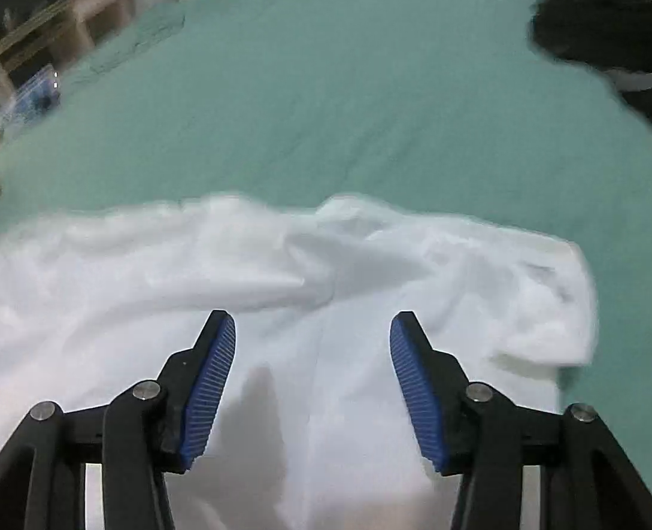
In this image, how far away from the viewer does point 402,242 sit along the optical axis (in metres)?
0.18

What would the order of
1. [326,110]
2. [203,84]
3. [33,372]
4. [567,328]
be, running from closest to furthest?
[567,328] → [33,372] → [326,110] → [203,84]

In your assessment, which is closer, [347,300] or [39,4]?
[347,300]

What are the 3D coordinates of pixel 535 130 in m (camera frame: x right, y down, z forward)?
(0.146, -0.088, 0.212)

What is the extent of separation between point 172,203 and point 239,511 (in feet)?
0.70

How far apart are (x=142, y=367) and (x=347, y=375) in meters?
0.10

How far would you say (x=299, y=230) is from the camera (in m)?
0.19

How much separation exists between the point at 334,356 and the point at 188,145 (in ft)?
0.79

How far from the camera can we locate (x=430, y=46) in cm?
31.7

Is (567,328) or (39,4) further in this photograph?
(39,4)

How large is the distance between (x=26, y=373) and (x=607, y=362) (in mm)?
330

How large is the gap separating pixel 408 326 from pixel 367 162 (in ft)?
0.48

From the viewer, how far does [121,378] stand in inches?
6.59

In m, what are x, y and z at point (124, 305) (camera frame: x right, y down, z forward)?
(-0.119, 0.027, 0.196)

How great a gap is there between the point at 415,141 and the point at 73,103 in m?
0.66

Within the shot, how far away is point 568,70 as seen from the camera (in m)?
0.25

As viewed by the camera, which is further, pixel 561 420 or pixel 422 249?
pixel 422 249

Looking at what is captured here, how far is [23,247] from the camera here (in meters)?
0.26

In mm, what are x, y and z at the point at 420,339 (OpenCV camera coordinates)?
(27, 22, 104)

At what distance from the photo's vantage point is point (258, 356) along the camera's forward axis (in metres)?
0.17

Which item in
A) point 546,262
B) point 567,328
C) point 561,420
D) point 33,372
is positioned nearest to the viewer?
point 561,420

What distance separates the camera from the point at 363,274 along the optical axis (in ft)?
0.57

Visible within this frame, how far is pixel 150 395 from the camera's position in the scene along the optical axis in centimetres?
7.4
